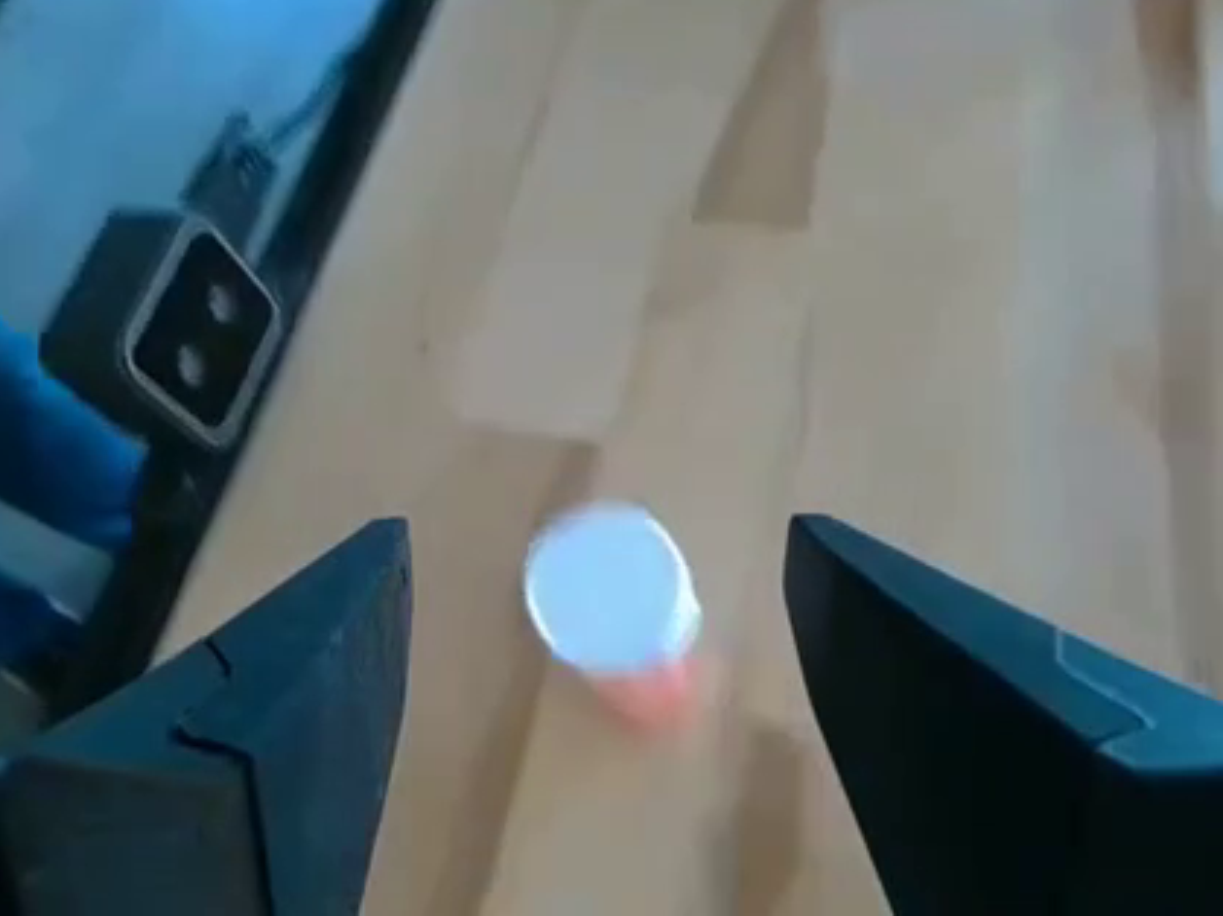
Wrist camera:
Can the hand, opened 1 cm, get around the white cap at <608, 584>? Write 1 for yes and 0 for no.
0
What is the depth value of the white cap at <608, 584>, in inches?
6 in
